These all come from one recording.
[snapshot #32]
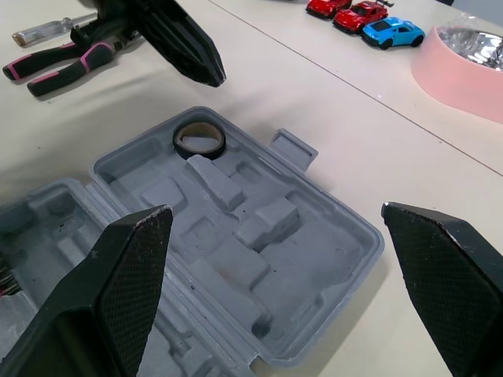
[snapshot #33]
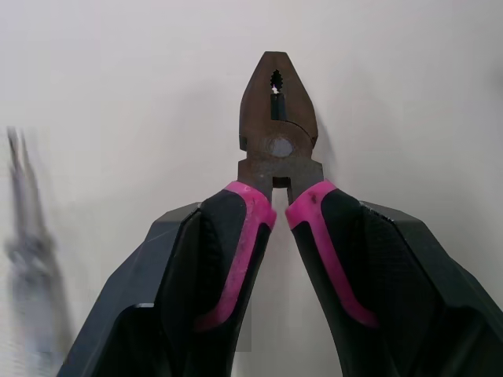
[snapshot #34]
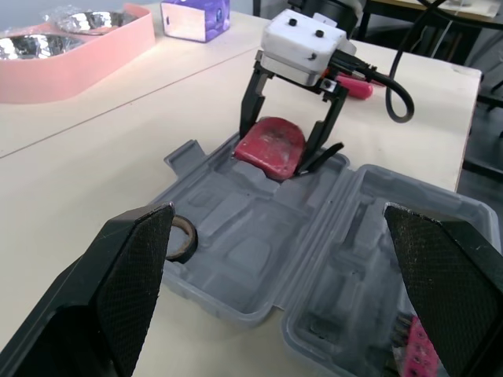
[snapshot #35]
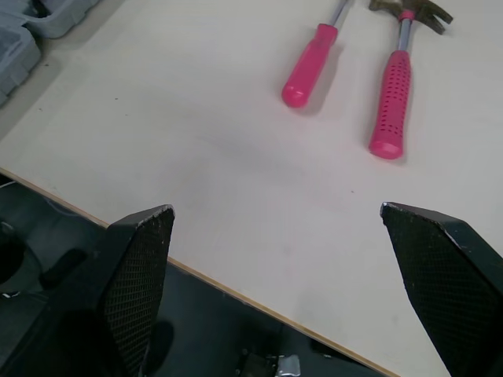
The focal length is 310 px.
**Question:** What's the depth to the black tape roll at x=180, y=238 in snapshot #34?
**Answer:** Depth: 22.9 cm.

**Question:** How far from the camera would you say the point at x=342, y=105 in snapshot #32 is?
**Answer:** Close to 34.3 cm.

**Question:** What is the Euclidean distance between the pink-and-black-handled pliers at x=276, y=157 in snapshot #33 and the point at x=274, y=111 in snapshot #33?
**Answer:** Roughly 1.8 cm in a straight line.

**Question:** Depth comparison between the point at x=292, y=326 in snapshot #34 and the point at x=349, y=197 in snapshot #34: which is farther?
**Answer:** The point at x=349, y=197 in snapshot #34 is further away.

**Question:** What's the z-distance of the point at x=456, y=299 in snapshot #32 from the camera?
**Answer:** The depth is 6.8 cm.

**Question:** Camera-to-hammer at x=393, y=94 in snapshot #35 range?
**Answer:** 23.0 cm or so.

